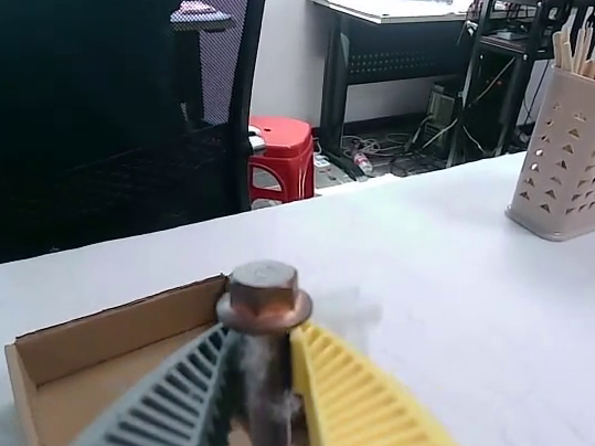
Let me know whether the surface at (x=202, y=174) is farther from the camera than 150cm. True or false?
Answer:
false
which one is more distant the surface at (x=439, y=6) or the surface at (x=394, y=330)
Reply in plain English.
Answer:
The more distant is the surface at (x=439, y=6).
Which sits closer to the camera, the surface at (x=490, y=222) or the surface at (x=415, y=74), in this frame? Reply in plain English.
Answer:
The surface at (x=490, y=222) is the nearer one.
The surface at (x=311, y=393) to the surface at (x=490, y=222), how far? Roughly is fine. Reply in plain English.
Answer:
It's about 49cm.
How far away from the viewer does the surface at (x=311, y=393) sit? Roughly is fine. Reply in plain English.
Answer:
10cm or so.
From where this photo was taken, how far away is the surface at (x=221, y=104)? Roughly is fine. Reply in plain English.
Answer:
Estimated at 80cm.
